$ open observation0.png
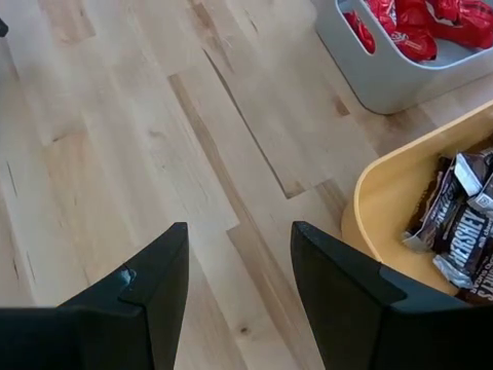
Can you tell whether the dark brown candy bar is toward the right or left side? right
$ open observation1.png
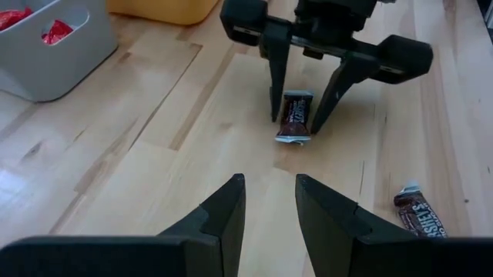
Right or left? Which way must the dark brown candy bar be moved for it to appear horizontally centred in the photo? left
